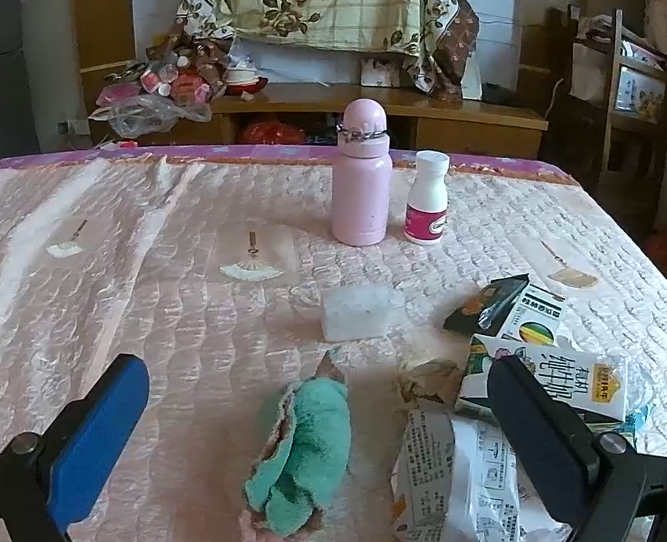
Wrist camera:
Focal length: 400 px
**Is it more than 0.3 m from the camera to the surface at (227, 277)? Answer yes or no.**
yes

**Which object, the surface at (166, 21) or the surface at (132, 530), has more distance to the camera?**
the surface at (166, 21)

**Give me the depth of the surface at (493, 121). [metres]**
1.343 m

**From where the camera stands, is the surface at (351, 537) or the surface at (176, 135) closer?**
the surface at (351, 537)

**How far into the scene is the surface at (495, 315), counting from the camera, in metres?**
0.334 m

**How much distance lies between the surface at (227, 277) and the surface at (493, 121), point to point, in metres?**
1.302 m

